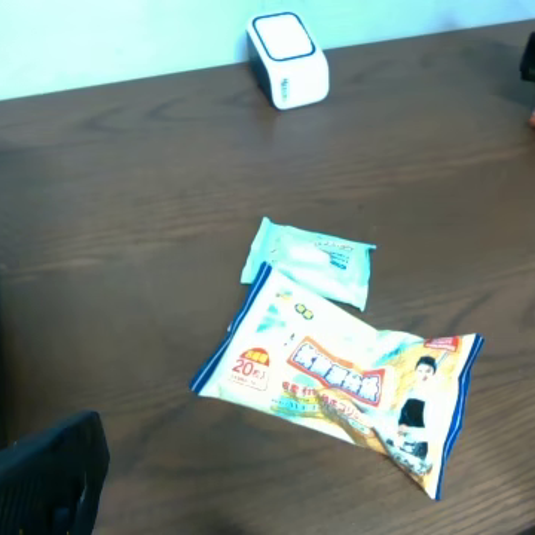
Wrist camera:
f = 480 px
The gap from the gripper tips to the teal packet at x=323, y=260 is around four hundred nineteen millimetres.
The yellow snack bag at x=363, y=384 sits three hundred twenty-seven millimetres from the gripper's fingertips.
